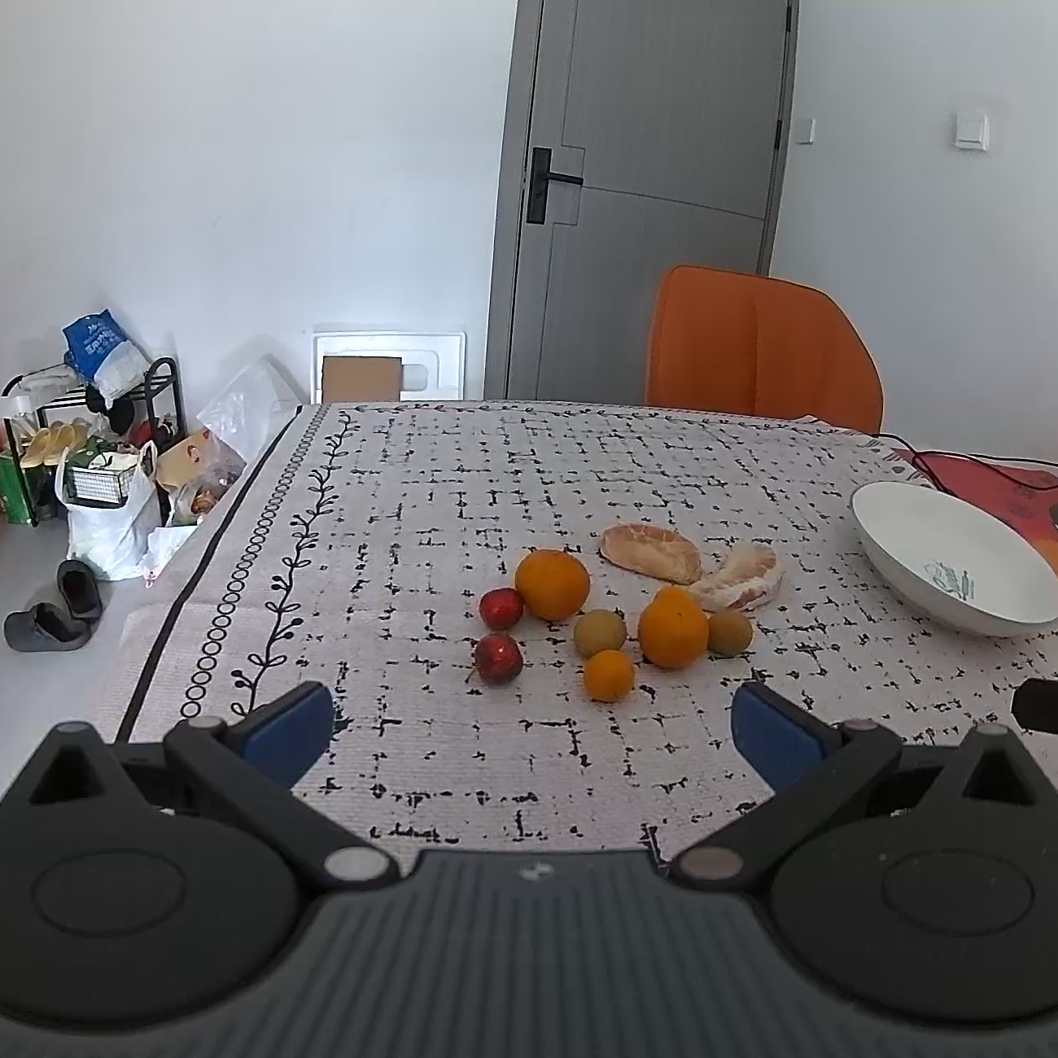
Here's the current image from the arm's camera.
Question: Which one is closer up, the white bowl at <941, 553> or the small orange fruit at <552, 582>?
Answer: small orange fruit

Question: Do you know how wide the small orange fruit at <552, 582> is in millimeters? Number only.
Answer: 37

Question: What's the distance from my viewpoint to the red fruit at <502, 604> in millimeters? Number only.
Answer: 320

